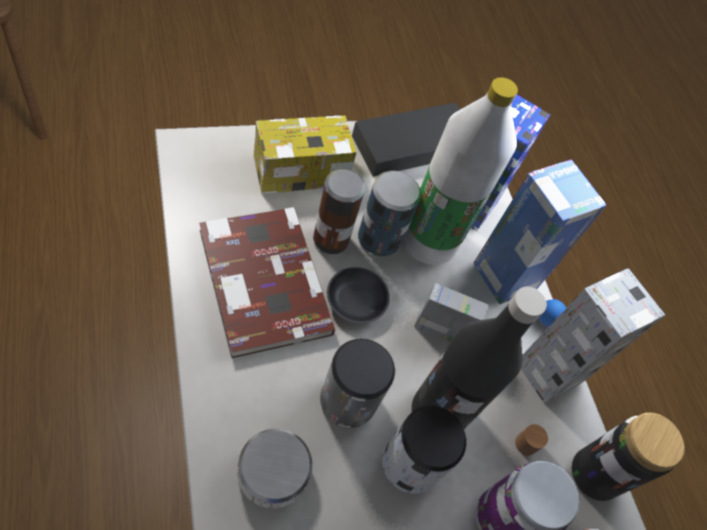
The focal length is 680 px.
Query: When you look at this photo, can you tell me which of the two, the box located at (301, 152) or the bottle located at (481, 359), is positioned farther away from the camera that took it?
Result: box
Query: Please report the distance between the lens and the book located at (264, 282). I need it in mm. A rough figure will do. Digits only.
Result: 908
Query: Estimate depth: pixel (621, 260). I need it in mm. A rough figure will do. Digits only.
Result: 2162
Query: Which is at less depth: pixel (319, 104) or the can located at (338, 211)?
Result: can located at (338, 211)
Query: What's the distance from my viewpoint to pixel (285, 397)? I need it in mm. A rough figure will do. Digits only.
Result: 850
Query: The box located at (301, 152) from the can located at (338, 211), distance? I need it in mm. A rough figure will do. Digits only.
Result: 129
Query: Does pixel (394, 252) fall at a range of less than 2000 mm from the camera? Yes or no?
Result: Yes
